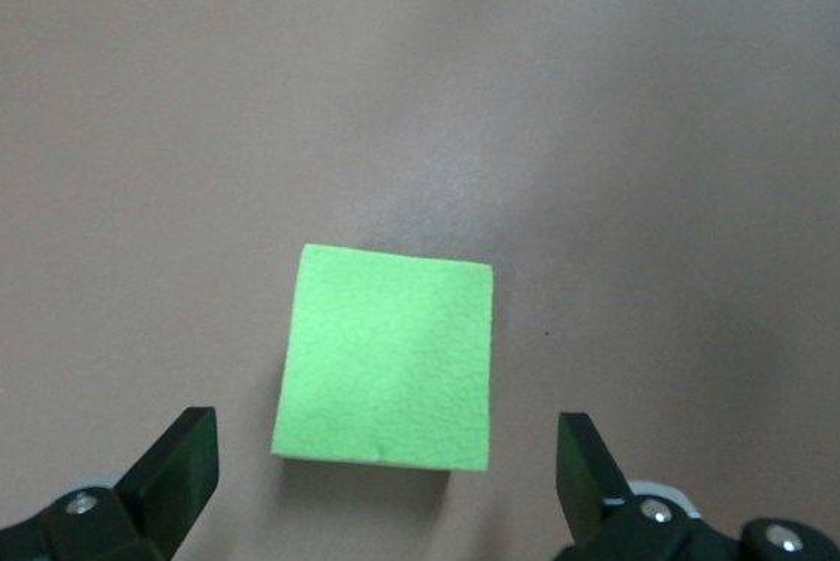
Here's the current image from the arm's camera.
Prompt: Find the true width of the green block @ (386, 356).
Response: 58 millimetres

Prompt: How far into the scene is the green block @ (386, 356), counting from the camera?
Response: 166 millimetres

